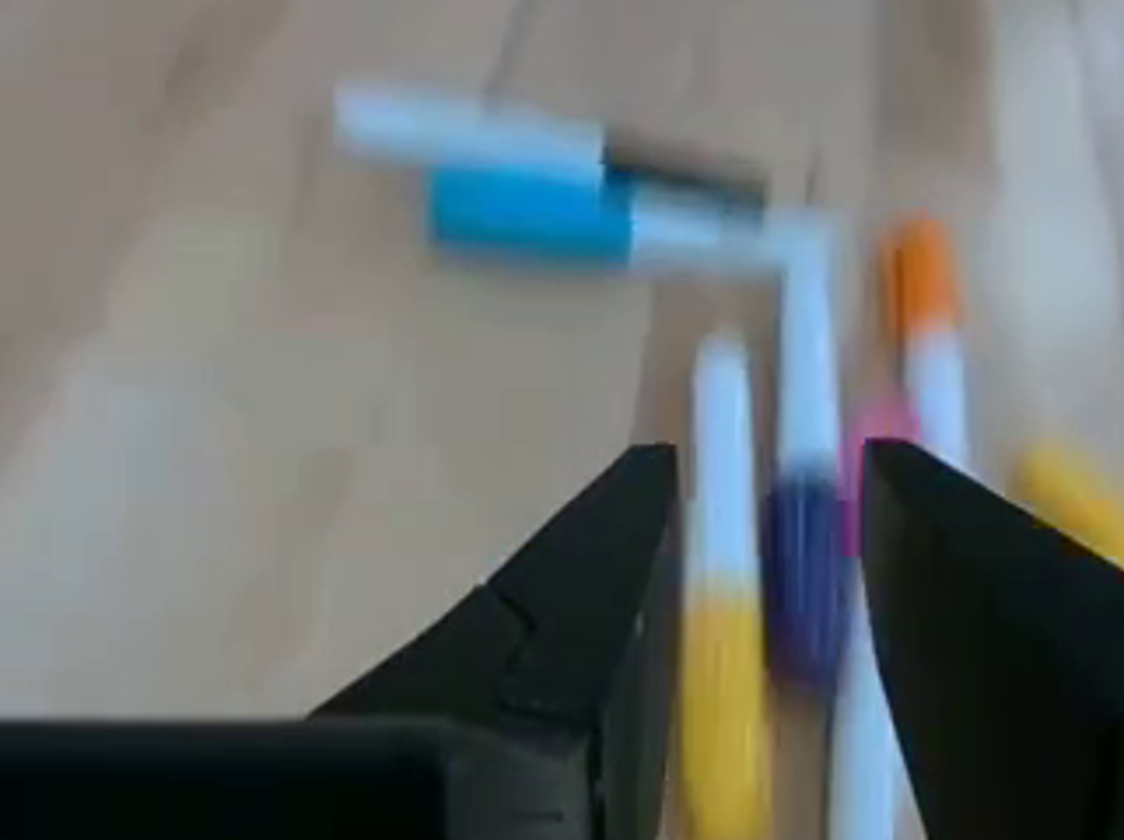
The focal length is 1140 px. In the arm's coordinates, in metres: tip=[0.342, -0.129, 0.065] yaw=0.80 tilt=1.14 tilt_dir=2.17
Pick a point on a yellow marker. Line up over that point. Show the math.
Yellow marker: pixel (726, 694)
Spot straight below the gripper: (544, 771)
Error right in the image ≈ 0.024 m
Error up in the image ≈ 0.011 m
Image right, in the arm's axes = (cos(yaw), sin(yaw)) = (cos(0.80), sin(0.80)) = (0.697, 0.717)
Image up, in the arm's axes = (-sin(yaw), cos(yaw)) = (-0.717, 0.697)
Move = error right × image right + error up × image up = 0.024 × (0.697, 0.717) + 0.011 × (-0.717, 0.697) = (0.009, 0.025) m
Target = tip + move = (0.342, -0.129) + (0.009, 0.025) = (0.351, -0.104) m
Length of the move = √(0.009² + 0.025²) = 0.027 m
Lined up to begin with (within 0.02 m)? 0.027 ≥ 0.02, so no
